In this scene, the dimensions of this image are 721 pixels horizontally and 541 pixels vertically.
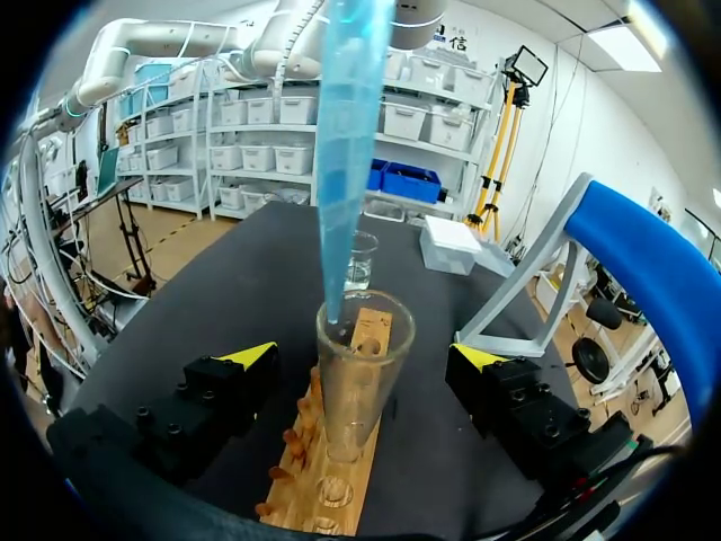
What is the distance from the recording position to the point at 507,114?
110.4 cm

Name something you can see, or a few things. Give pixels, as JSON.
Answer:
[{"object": "test tube", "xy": [358, 384]}]

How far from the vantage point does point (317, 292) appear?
36.1cm

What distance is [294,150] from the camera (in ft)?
5.433

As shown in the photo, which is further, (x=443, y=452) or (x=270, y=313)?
(x=270, y=313)

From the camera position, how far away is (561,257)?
188.2 cm

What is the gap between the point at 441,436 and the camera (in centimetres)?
19.2

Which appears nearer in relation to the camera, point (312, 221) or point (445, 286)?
point (445, 286)

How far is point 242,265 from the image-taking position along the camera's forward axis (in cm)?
38.4

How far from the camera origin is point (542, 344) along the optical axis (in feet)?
0.907

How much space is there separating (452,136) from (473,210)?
59.3cm

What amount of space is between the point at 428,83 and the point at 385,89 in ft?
1.411

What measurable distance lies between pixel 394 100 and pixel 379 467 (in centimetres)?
219.2

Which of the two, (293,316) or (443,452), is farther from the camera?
(293,316)

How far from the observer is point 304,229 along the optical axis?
529mm

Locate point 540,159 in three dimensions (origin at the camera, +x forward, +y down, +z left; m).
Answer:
(1.719, -1.033, -1.738)

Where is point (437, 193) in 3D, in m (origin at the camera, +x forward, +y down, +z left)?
(1.582, -0.497, -0.513)

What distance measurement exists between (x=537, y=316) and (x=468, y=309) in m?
0.174
